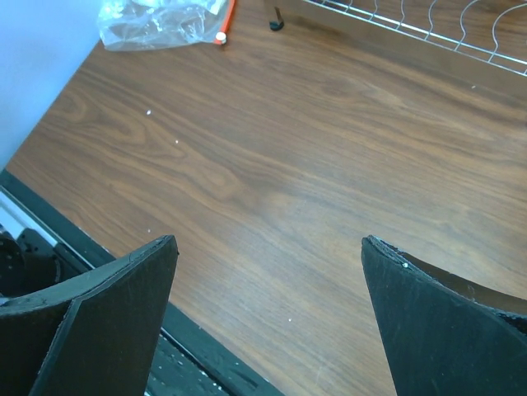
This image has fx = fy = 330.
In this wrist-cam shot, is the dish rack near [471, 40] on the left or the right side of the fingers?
right
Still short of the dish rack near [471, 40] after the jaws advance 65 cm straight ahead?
no
